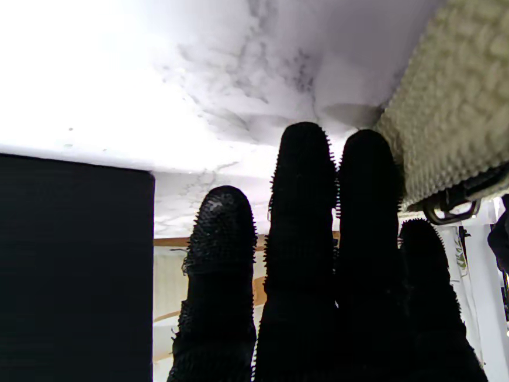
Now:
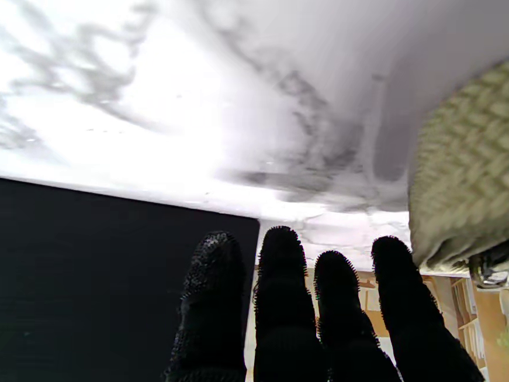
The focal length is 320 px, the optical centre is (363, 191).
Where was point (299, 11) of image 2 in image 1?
out of view
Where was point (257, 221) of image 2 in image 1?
[150, 174]
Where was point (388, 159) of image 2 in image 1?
[347, 69]
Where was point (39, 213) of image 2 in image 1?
out of view
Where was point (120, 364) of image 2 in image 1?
out of view
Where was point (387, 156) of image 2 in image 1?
[348, 64]
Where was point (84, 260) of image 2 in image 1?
out of view
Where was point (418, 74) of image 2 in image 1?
out of view
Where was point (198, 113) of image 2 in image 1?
out of view
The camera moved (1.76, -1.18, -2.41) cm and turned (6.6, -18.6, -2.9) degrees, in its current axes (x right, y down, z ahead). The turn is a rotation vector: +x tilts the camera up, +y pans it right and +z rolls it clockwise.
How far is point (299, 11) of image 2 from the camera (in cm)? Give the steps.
In image 1: out of view, so can't triangulate
Depth by eye ~ 5.5 cm
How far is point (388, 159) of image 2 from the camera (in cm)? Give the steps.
In image 1: (347, 69)
Lens distortion: small
Without the rotation = (347, 69) rotated by (-6.6, 18.6, 2.9) degrees = (457, 108)
Parallax in x = 457 - 388 = 69 px
Pixels from centre = 457 - 363 = 94 px
Depth = (focal length * move right - pixels from centre * move ahead) / parallax = (320 * 1.76 - 94 * (-2.41)) / 69 = (563.2 - (-226.54)) / 69 = 789.74 / 69 = 11.4 cm
